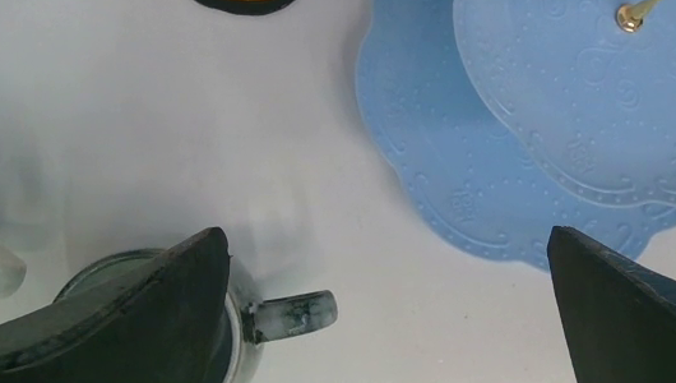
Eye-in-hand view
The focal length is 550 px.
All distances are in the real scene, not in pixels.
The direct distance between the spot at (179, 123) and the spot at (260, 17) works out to 84 millimeters.
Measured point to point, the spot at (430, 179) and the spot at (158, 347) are 250 millimeters apart.
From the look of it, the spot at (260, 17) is 348 millimeters from the camera.
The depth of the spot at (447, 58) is 350 millimeters.
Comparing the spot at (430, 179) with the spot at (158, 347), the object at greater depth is the spot at (430, 179).
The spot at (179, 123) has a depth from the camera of 335 millimeters.
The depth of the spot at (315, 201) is 337 millimeters.
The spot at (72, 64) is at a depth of 333 millimeters.
